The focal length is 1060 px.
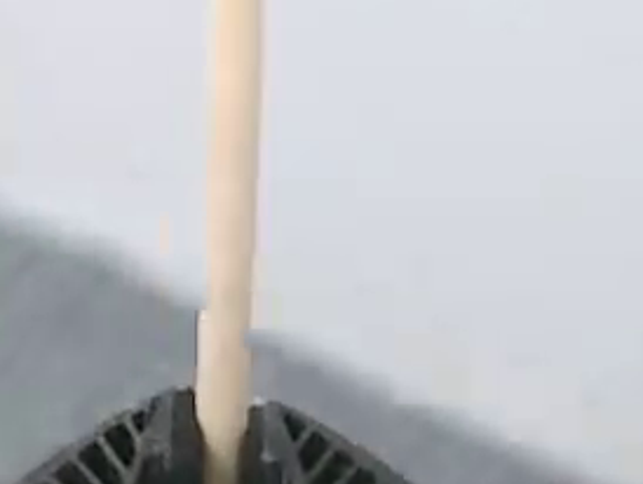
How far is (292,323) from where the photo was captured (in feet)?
1.805

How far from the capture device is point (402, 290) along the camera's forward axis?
1.666ft

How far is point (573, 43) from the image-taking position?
1.345 feet

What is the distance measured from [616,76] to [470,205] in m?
0.089

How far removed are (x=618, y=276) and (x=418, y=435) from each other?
12.8 cm

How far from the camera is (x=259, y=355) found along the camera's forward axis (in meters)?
0.540

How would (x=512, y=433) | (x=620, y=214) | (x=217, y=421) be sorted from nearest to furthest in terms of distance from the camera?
(x=217, y=421)
(x=620, y=214)
(x=512, y=433)

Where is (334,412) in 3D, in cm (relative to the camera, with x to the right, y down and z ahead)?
(0.6, 8.3, 51.8)

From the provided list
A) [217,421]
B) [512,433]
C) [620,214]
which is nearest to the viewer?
[217,421]

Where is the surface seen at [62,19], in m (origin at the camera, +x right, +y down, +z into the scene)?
(-0.128, -0.110, 0.520)

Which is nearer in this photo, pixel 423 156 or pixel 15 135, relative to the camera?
pixel 423 156

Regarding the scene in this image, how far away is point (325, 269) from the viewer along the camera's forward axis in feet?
1.715

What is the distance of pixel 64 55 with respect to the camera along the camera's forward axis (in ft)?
1.741

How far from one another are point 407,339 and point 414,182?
88 millimetres

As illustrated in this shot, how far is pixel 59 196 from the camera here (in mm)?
582

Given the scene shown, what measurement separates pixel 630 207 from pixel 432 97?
93mm

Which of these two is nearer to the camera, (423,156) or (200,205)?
(423,156)

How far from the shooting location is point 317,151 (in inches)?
19.33

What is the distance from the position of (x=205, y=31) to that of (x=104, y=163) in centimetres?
10.8

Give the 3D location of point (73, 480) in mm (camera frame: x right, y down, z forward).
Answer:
(-26, 25, 110)

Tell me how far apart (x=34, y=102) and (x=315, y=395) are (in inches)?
8.42

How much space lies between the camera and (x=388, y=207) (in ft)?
1.601
